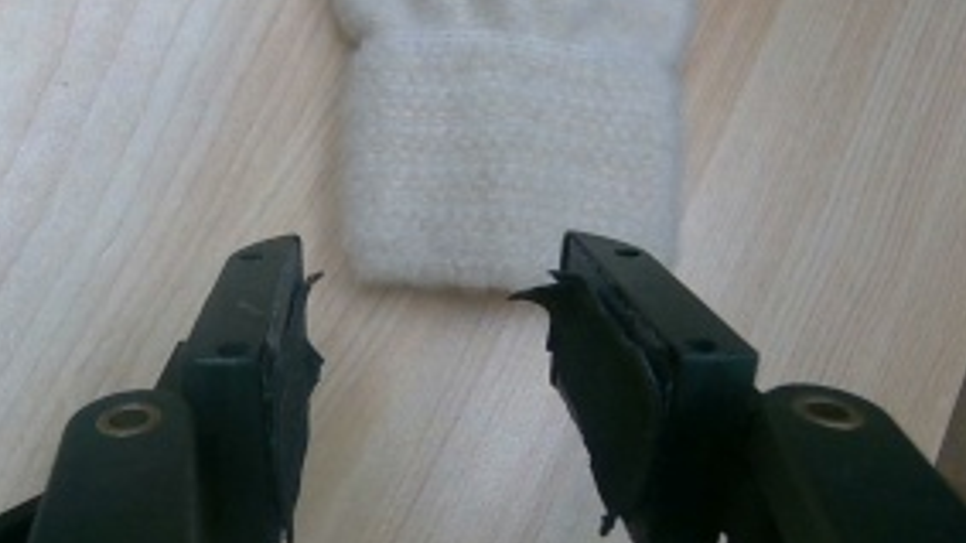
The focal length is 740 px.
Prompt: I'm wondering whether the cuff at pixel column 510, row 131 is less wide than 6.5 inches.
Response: Yes.

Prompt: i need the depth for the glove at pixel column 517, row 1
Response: Approximately 15.7 centimeters.

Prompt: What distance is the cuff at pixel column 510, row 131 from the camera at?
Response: About 15.4 centimeters from the camera.

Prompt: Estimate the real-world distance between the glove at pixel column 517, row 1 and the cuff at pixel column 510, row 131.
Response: Close to 2.9 centimeters.

